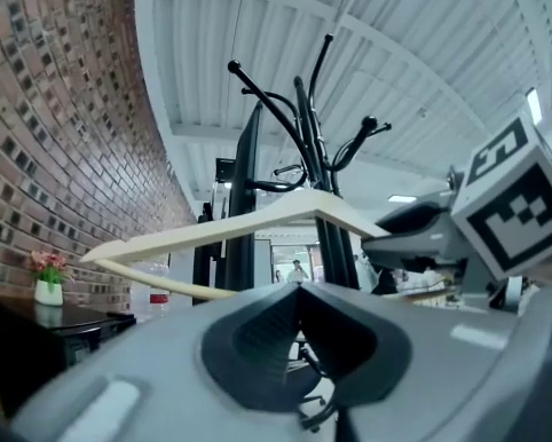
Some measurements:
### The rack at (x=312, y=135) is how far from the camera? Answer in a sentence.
The camera is separated from the rack at (x=312, y=135) by 11.9in.

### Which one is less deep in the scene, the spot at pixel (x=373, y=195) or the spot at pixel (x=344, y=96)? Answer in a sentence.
Comparing the spot at pixel (x=373, y=195) with the spot at pixel (x=344, y=96), the nearer to the camera is the spot at pixel (x=344, y=96).

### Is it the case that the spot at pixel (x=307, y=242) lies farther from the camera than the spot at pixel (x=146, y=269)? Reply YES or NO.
YES

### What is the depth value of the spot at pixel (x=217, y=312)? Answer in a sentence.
The spot at pixel (x=217, y=312) is at a depth of 2.9in.

